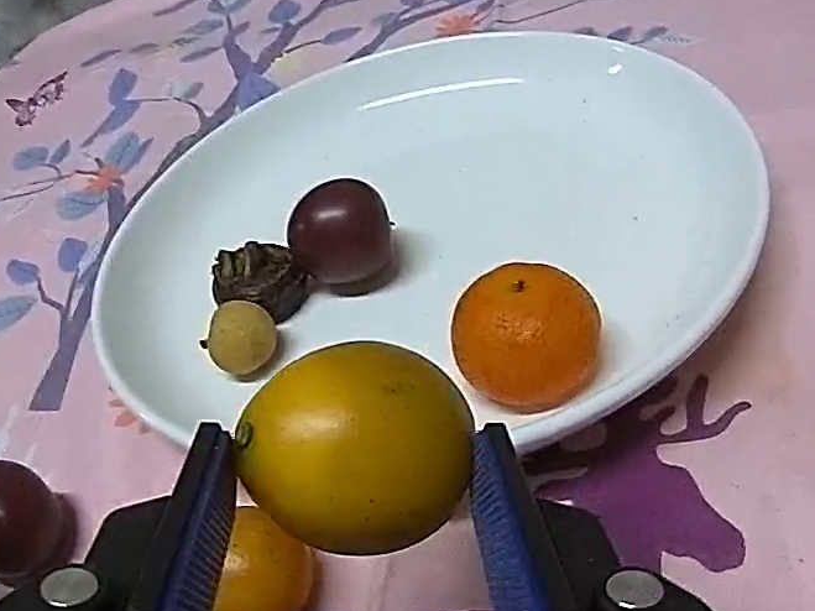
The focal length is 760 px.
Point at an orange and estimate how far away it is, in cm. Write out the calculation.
Location: (524, 323)
Edge pixels: (450, 338), (599, 338)
Size in the image = 599 − 450 = 149 px
Actual size ≈ 4.2 cm
Depth = focal length × actual size ÷ size in the image = 760 × 4.2 ÷ 149 = 21.4 cm
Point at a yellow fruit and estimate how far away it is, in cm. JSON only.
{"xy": [353, 445], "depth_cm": 11.1}
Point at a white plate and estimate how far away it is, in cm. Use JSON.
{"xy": [586, 155], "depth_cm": 30.7}
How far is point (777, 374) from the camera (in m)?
0.201
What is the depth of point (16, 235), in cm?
42.0
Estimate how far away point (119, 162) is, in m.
0.449
